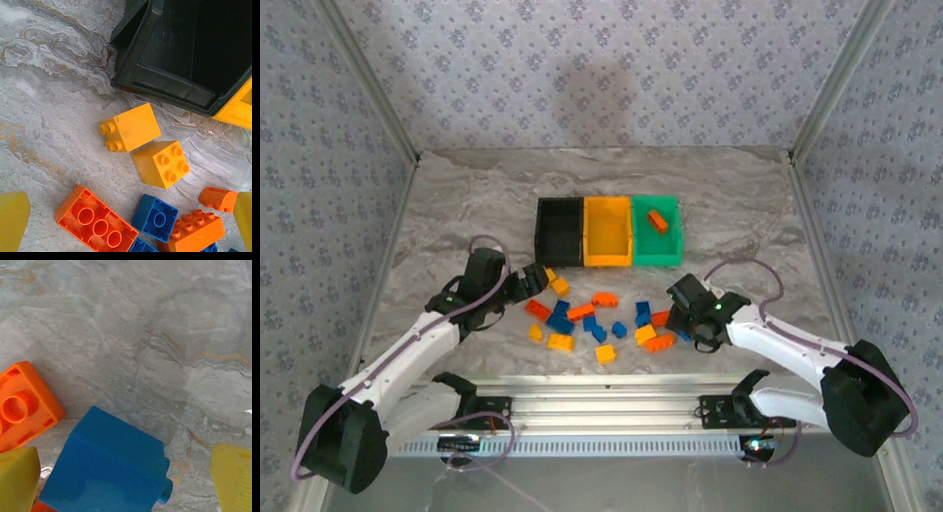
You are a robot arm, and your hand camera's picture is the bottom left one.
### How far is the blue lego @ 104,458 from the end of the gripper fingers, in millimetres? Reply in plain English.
It's 12 mm.

